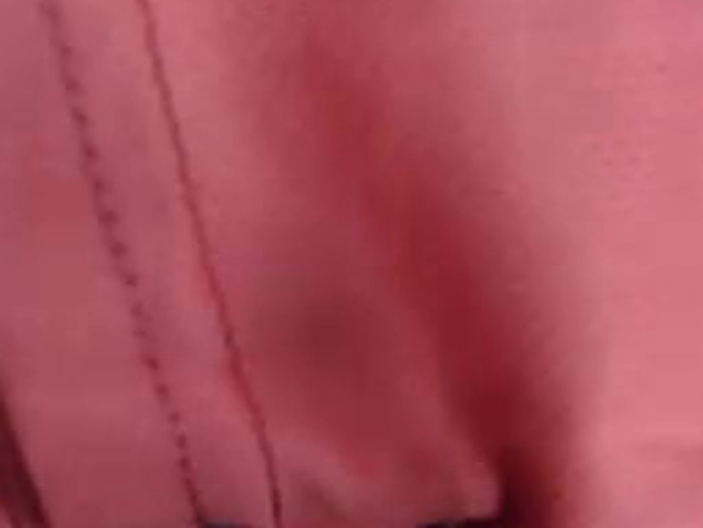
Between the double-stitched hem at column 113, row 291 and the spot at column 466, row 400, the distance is 35 mm.
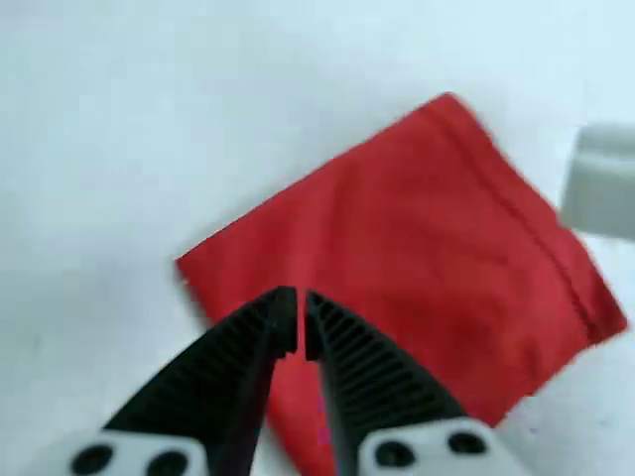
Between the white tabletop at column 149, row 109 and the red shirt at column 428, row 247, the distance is 175 mm.
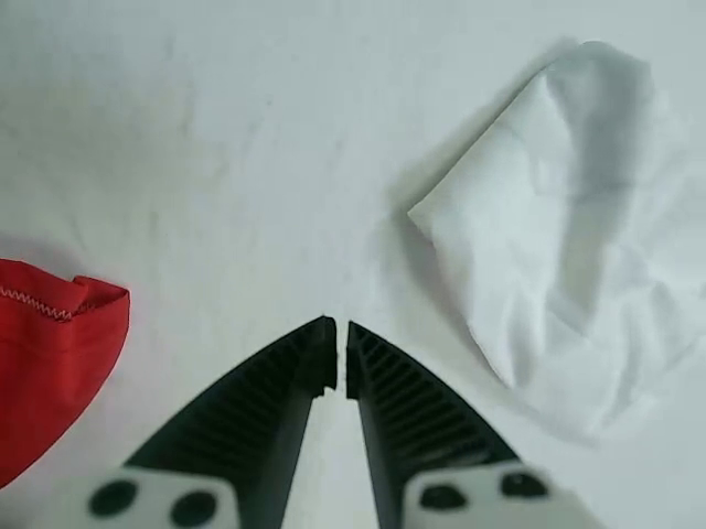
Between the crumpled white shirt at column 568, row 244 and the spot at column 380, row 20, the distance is 145 mm.
